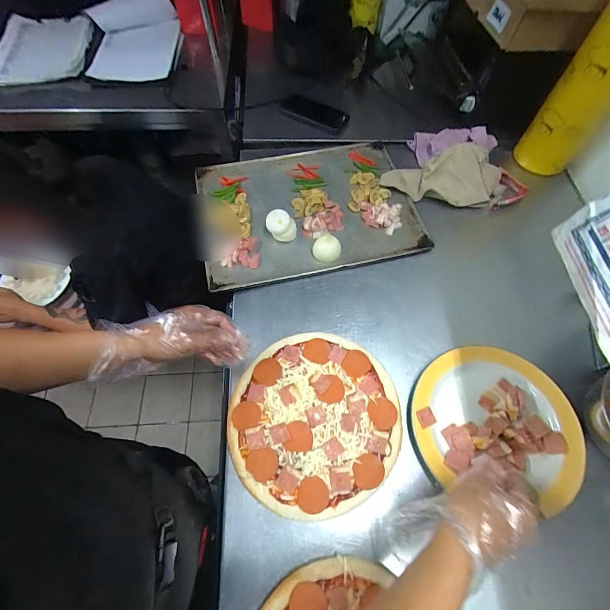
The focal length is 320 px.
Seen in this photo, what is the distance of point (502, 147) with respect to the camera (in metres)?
0.819

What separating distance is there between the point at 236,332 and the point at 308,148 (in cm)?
56.0

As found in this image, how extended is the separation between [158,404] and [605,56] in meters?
1.667

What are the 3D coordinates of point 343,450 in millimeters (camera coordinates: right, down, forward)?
(56, 210, 460)

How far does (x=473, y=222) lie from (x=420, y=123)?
1.646 ft

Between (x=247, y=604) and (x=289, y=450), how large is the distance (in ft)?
0.623

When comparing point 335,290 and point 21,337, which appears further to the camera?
point 335,290

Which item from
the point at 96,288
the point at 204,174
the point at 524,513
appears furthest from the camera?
the point at 96,288

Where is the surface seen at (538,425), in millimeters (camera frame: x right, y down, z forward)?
(358, 184, 489)

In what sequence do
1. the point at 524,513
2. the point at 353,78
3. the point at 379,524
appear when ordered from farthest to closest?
1. the point at 353,78
2. the point at 379,524
3. the point at 524,513

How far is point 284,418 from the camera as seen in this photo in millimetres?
479

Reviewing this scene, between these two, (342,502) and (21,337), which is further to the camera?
(342,502)

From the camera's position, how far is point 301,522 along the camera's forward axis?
0.441 meters

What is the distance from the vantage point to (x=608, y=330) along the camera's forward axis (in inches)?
11.16

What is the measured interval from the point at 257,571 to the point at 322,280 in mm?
456

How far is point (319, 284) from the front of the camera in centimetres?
61.2

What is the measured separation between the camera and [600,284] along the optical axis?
0.295m

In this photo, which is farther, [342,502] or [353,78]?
[353,78]

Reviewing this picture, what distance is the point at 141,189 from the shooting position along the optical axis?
873mm

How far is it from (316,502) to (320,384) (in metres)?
0.158

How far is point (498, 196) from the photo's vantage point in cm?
73.7

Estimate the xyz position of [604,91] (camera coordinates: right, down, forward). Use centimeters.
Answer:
(58.1, -41.4, 61.8)

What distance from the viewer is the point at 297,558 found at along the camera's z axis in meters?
0.429
